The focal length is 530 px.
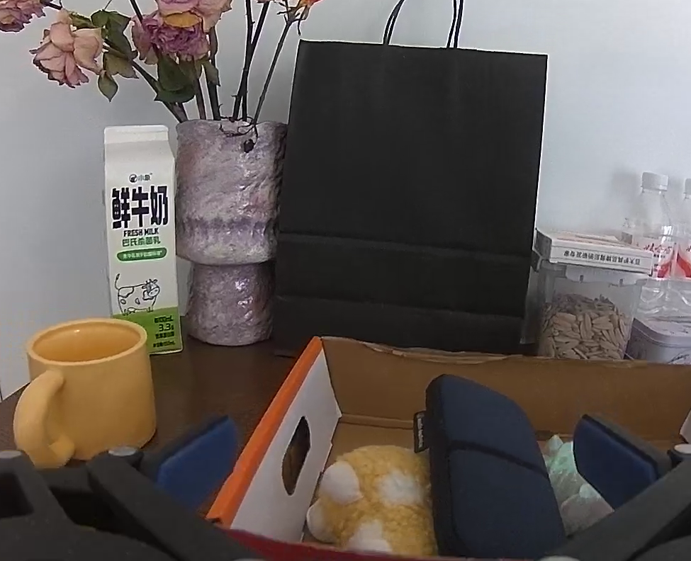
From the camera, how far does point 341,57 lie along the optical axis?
50.2 cm

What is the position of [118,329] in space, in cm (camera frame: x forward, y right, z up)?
(39.4, -18.2, -3.8)

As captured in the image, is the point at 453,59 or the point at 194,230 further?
the point at 194,230

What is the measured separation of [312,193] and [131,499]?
46.6 centimetres

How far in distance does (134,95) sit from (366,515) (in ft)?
2.034

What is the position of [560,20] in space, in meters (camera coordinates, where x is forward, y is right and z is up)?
(0.545, 0.250, 0.316)

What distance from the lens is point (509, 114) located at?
1.555ft

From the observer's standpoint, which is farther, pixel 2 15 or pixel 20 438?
pixel 2 15

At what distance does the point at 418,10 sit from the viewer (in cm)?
56.1

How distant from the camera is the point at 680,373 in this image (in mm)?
363

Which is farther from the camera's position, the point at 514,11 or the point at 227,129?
the point at 514,11

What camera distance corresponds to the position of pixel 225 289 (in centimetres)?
56.2

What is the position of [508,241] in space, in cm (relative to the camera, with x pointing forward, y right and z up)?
(49.8, 15.8, 3.8)

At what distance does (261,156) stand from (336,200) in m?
0.091

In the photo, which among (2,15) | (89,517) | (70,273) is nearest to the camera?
(89,517)

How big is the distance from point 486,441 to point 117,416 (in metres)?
0.247

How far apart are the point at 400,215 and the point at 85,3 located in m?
0.560

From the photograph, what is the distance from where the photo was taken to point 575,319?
0.501 m

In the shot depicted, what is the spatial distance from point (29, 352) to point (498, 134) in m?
0.444

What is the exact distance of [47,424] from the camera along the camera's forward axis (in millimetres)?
297

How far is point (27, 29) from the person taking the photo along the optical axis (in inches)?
25.38

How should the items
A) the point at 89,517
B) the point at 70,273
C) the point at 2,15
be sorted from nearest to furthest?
the point at 89,517, the point at 2,15, the point at 70,273

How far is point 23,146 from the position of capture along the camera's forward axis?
683mm
